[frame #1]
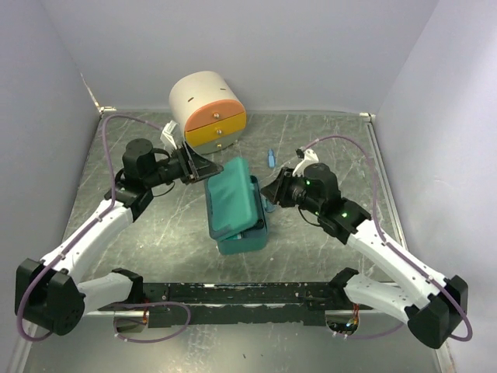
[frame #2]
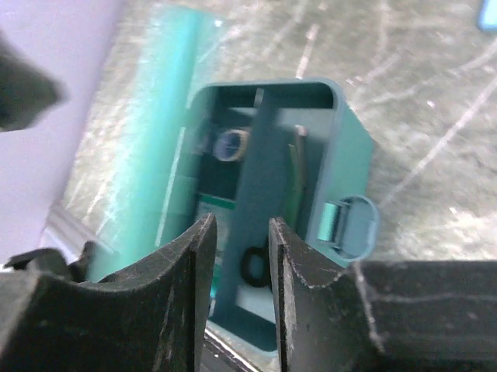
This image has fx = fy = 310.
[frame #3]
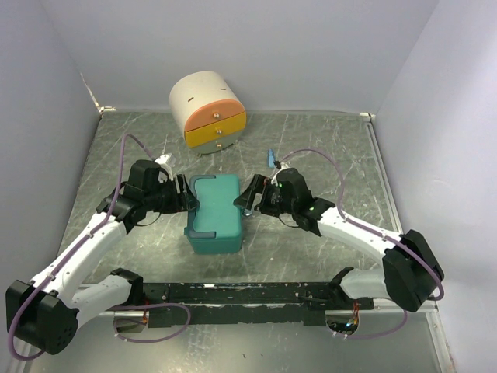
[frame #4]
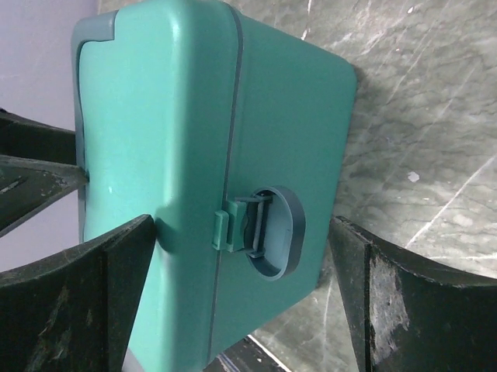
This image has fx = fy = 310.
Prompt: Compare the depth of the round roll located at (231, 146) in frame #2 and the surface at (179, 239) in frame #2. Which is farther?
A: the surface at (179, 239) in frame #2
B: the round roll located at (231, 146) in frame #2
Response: B

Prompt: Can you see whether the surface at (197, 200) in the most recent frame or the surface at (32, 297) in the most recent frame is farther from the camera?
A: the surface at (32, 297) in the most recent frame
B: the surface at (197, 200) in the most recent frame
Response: B

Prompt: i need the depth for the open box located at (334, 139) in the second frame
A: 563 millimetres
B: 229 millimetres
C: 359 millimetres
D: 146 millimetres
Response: B

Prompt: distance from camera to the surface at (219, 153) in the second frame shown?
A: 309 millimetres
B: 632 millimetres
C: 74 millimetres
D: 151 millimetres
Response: A

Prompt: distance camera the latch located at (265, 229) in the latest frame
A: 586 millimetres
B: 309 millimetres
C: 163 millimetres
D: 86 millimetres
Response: C

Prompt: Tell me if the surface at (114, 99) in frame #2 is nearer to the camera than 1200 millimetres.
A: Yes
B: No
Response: A

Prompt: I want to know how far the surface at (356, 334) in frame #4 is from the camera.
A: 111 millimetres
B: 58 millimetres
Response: A

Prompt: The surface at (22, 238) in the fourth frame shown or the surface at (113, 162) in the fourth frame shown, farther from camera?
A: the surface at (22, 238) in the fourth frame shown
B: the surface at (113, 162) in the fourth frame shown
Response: A

